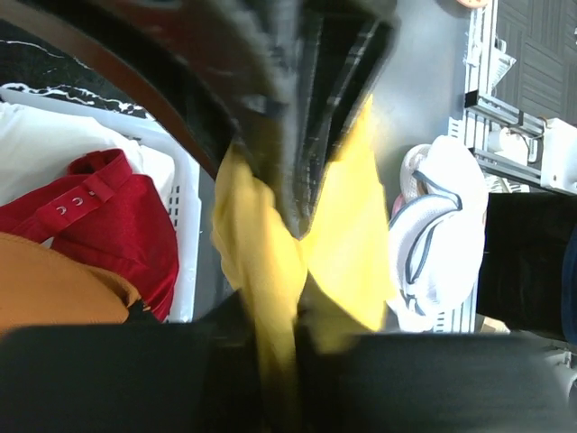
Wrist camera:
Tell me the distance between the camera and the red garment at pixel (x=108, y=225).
24.5 centimetres
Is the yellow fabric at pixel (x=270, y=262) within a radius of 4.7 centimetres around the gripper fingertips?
no
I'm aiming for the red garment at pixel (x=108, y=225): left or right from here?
left
